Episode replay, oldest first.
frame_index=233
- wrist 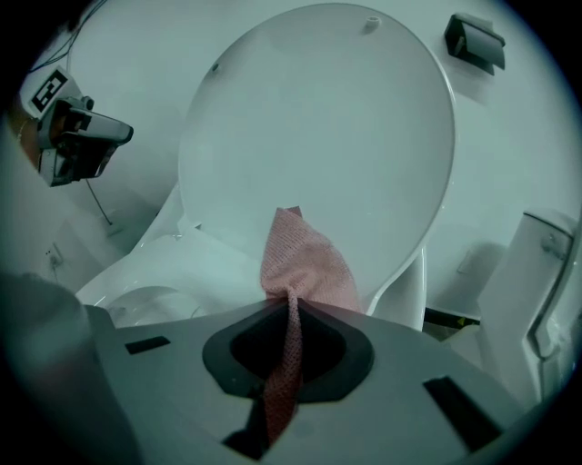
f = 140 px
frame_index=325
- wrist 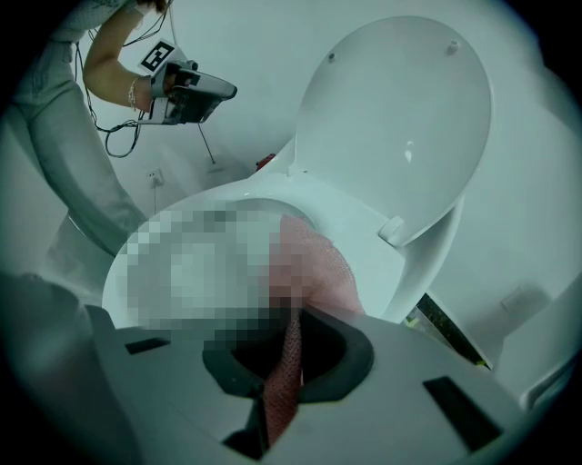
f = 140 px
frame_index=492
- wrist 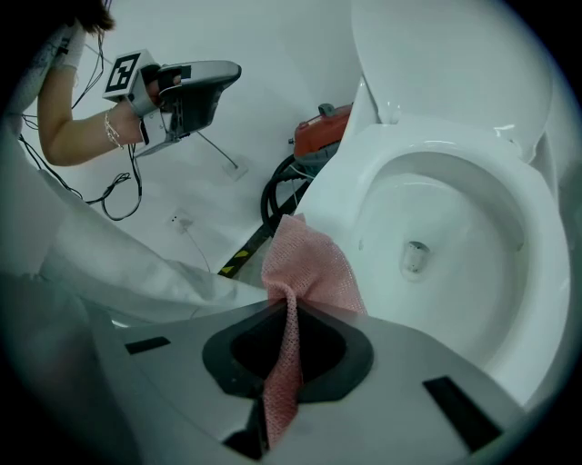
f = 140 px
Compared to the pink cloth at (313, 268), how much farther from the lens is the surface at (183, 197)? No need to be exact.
336 mm.
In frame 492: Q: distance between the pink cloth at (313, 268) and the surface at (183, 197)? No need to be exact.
586 mm.
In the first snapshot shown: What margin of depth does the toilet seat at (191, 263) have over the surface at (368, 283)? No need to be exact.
48 mm.
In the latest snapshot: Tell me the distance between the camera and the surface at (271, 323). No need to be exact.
79 mm.
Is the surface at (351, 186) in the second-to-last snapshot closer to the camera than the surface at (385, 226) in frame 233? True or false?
False.
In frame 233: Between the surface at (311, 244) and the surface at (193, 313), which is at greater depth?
The surface at (193, 313).
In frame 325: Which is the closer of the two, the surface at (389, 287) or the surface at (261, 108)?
The surface at (389, 287).
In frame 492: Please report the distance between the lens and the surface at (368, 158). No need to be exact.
173 mm.
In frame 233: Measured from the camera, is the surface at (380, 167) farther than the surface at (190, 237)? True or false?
False.
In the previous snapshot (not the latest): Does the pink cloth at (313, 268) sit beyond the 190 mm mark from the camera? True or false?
False.
